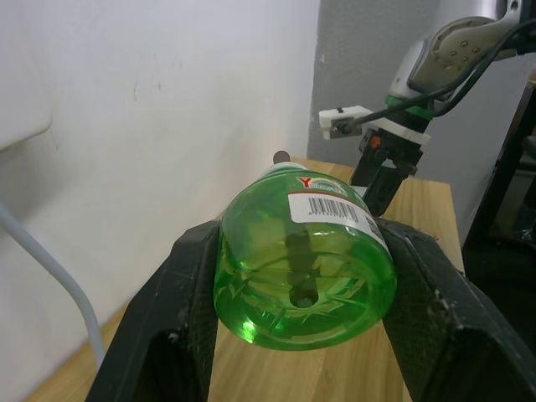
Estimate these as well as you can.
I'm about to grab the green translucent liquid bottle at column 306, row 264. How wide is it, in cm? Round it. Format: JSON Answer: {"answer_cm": 4}
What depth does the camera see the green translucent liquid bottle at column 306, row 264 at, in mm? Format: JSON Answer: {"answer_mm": 71}
